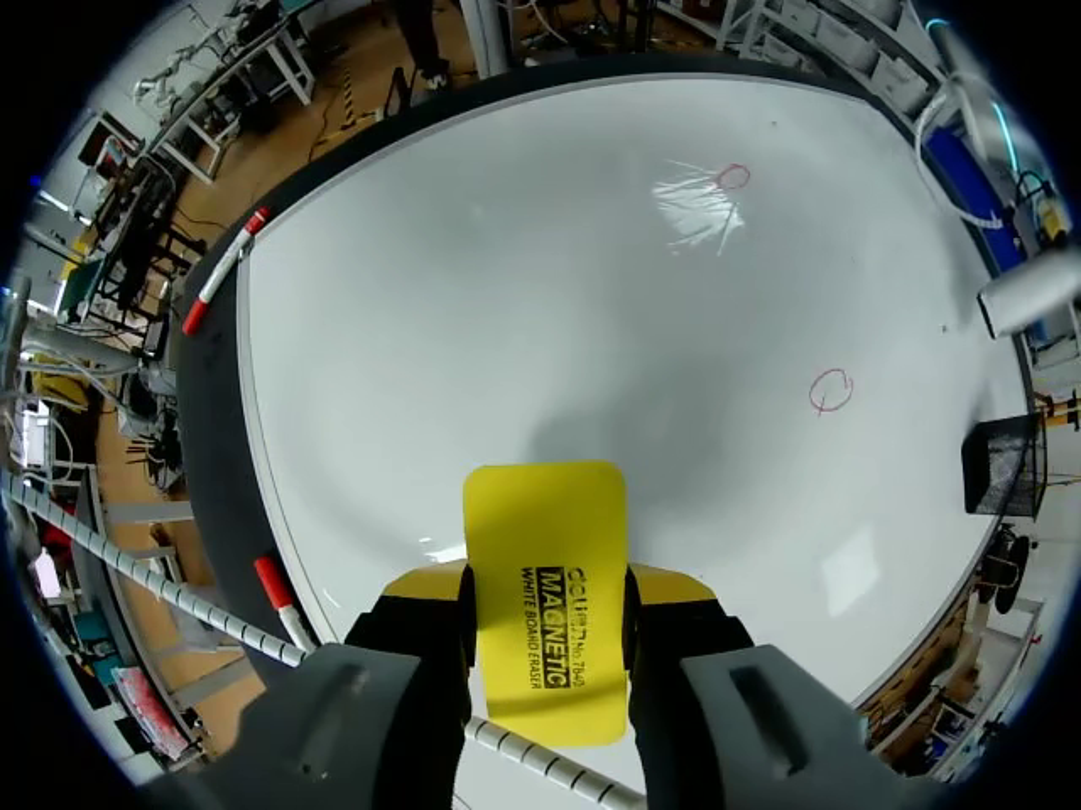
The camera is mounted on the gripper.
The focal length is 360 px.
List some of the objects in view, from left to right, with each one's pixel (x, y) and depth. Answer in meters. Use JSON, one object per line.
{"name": "red whiteboard marker", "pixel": [269, 574], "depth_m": 0.169}
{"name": "clear plastic wrap", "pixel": [701, 206], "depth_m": 0.185}
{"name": "white workbench", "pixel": [749, 299], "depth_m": 0.176}

